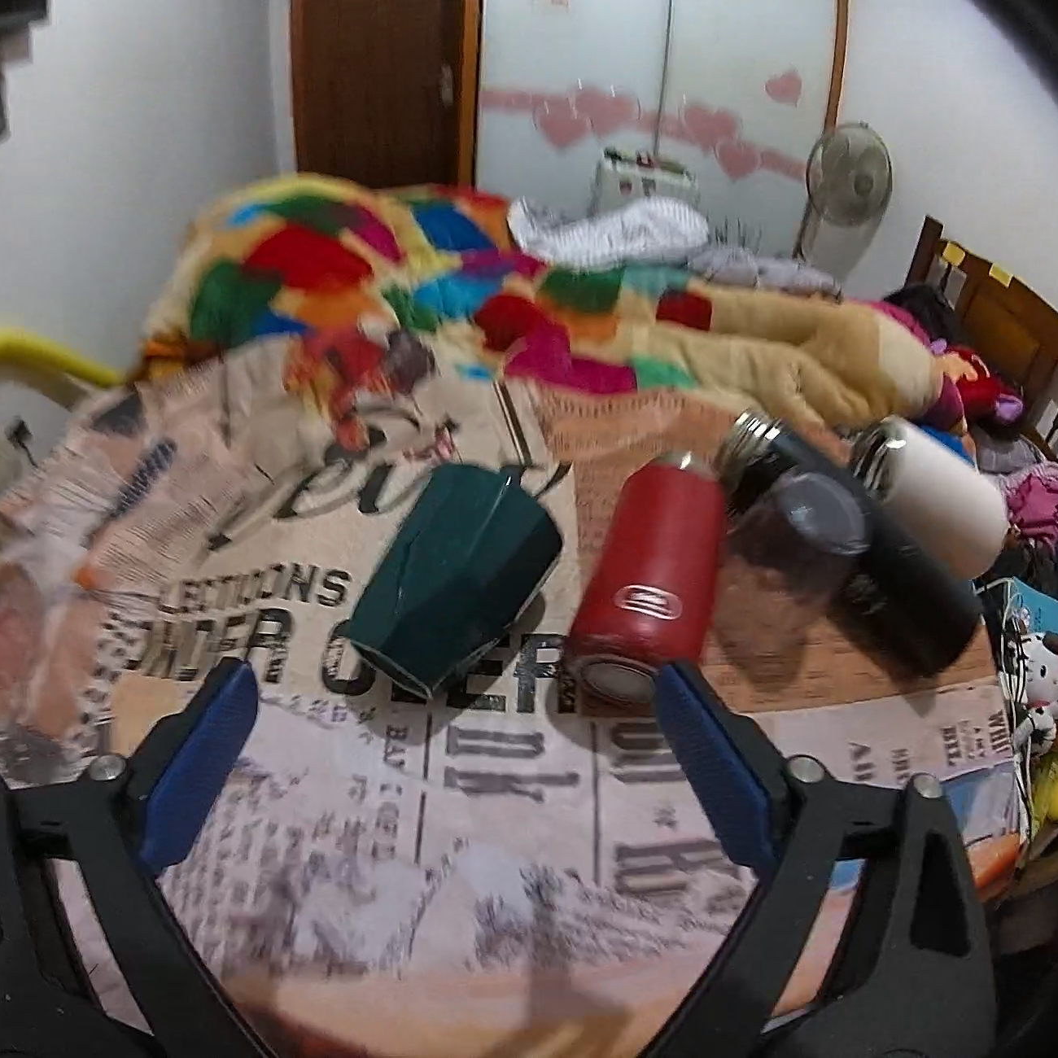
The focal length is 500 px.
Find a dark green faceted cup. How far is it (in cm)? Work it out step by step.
Location: (458, 574)
Edges: (391, 541), (517, 618)
Span in the image = √((517 − 391)² + (618 − 541)²) = 148 px
Actual span ≈ 6.3 cm
Depth = focal length × actual span ÷ span in the image = 500 × 6.3 ÷ 148 = 21.3 cm
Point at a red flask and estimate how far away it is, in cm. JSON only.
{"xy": [654, 574], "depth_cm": 19.0}
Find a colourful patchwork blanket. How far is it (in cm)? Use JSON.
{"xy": [454, 276], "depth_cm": 71.1}
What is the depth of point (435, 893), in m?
0.162
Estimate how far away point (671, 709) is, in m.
0.099
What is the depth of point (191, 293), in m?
0.584
